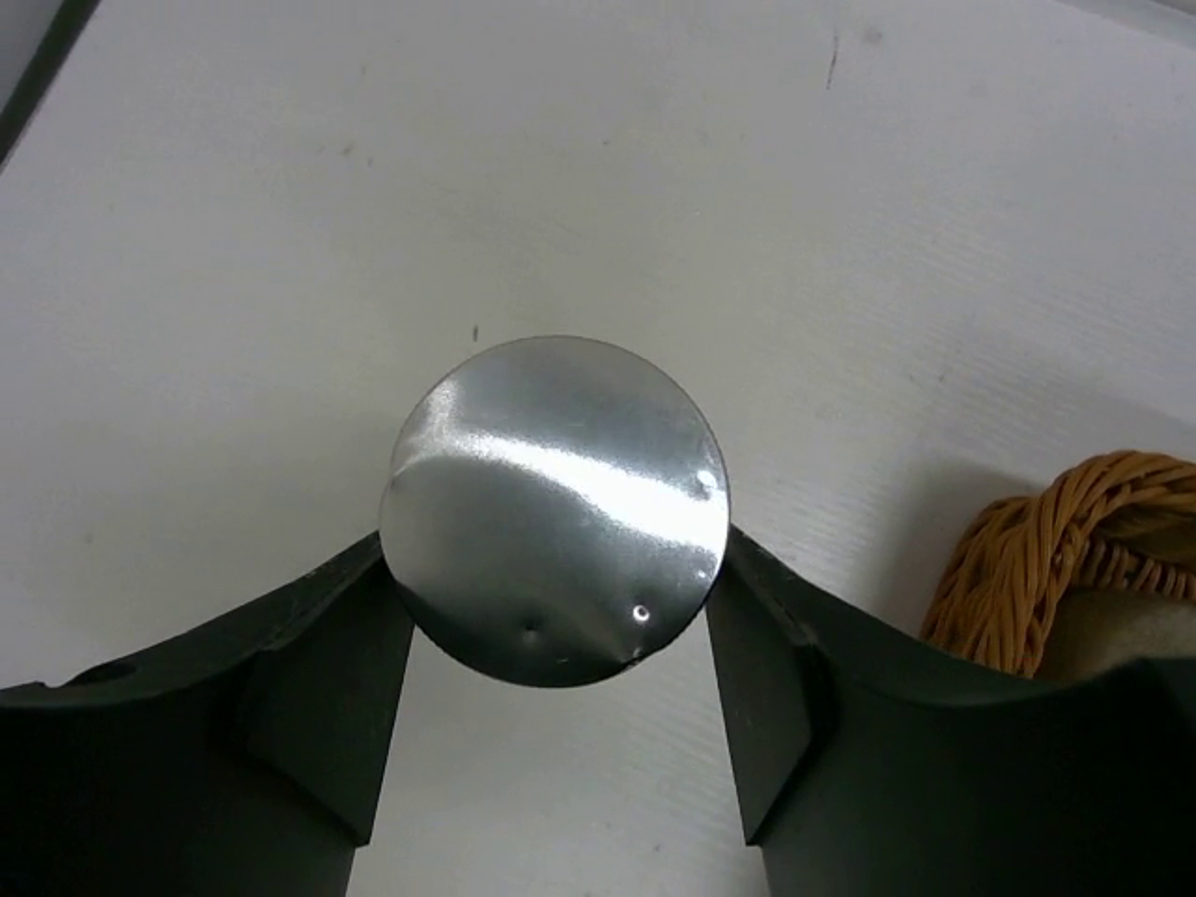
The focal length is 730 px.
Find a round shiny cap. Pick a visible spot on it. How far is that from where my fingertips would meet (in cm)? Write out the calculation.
Where the fingertips would meet: at (560, 540), depth ≈ 14.9 cm
Round shiny cap: at (554, 509), depth ≈ 11.6 cm
Forward = object depth − fingertip depth = 11.6 − 14.9 = -3.3 cm
Right of the fingertips ≈ 0.0 cm
Down from the fingertips ≈ -0.9 cm
Straight-line distance = √(forward² + right² + down²) = √((-3.3)² + 0.0² + (-0.9)²) = 3.4 cm
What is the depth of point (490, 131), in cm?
28.9
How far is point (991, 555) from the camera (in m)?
0.24
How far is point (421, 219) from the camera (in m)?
0.28
